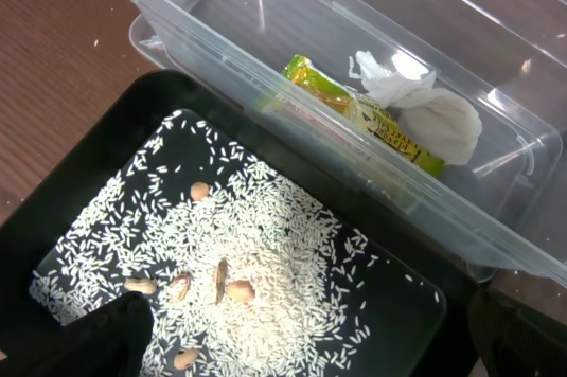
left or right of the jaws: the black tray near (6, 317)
left
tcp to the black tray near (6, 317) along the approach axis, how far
8.6 cm
